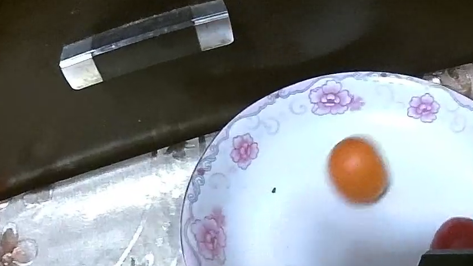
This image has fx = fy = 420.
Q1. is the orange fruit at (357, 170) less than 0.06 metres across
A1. yes

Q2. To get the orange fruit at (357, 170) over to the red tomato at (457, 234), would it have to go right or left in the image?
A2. right

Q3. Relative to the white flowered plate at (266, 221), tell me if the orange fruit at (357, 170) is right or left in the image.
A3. right

